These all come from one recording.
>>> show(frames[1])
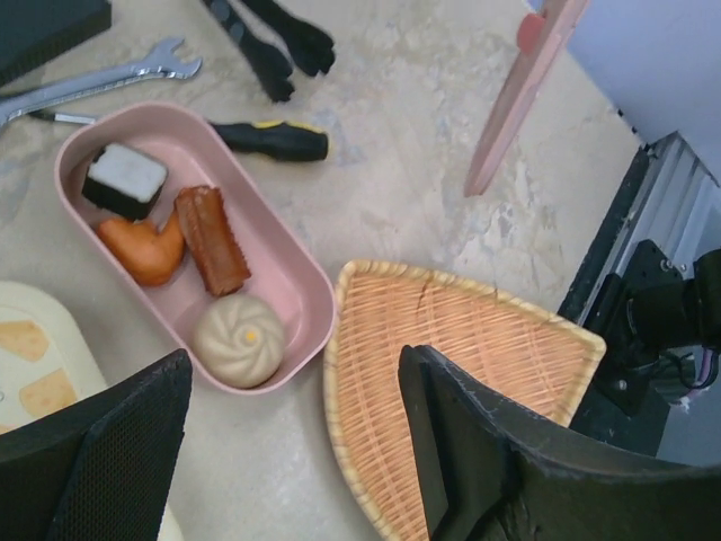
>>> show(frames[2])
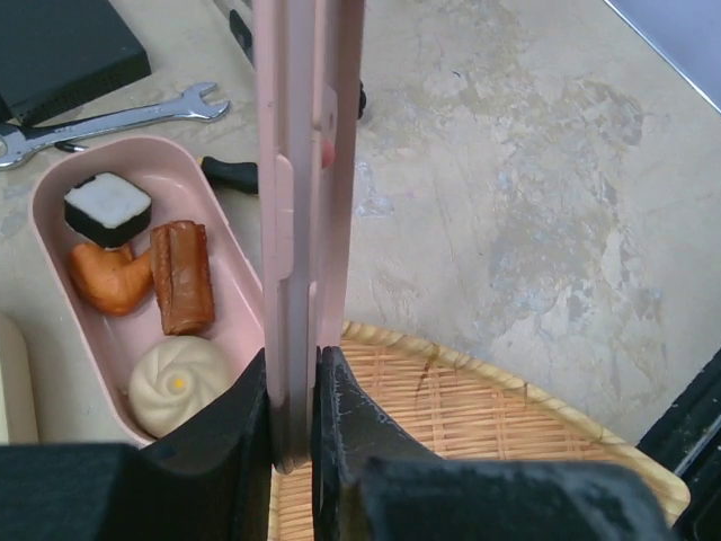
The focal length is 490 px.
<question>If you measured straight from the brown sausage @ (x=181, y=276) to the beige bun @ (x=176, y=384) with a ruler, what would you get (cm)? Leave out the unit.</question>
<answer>6.9</answer>
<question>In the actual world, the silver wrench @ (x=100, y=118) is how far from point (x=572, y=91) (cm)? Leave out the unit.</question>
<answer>40.1</answer>
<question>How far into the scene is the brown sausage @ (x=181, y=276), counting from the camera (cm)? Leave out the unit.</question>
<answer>28.7</answer>
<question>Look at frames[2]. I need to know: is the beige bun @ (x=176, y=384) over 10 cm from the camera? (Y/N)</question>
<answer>Y</answer>
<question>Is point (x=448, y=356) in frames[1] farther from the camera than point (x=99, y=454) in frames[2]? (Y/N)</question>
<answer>Y</answer>
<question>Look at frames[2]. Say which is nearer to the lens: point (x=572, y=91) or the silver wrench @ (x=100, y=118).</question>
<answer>silver wrench @ (x=100, y=118)</answer>
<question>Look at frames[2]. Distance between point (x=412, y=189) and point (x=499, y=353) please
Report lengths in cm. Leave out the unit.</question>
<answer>13.6</answer>
